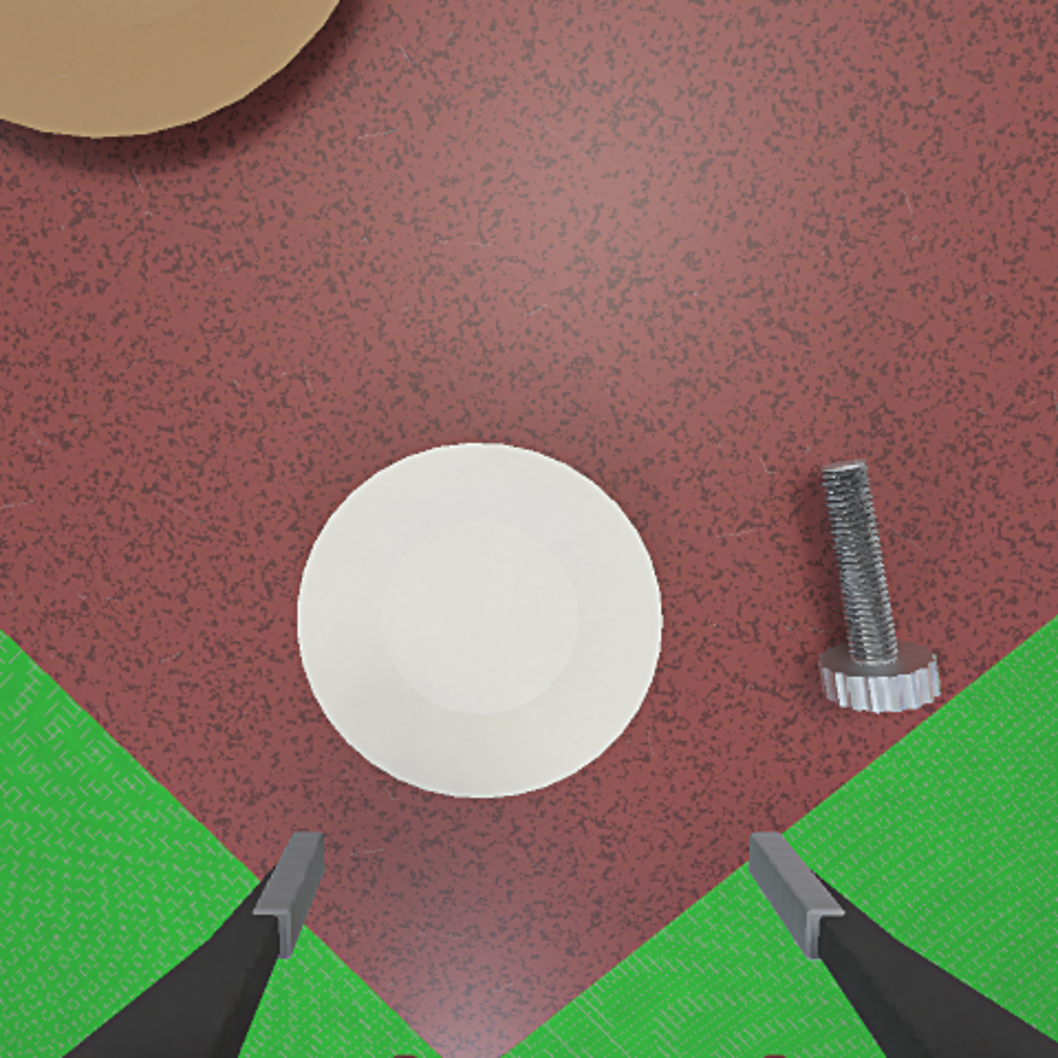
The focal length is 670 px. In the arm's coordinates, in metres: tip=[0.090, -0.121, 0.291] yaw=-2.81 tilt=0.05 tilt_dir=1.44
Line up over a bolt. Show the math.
Bolt: at (867, 609)
Spot straight below the gripper: (510, 589)
Gap right in the image: about 0.159 m
Gap up in the image: about -0.001 m
Image right, in the arm's axes = (cos(yaw), sin(yaw)) = (cos(-2.81), sin(-2.81)) = (-0.946, -0.326)
Image up, in the arm's axes = (-sin(yaw), cos(yaw)) = (0.326, -0.946)
Move = gap right * image right + gap up * image up = 0.159 * (-0.946, -0.326) + (-0.001) * (0.326, -0.946) = (-0.151, -0.051) m
New position = tip + move = (0.090, -0.121) + (-0.151, -0.051) = (-0.061, -0.172) m
Distance to move = sqrt((-0.151)^2 + (-0.051)^2) = 0.159 m
Lined up to begin with (within 0.02 m)? 0.159 >= 0.02, so no
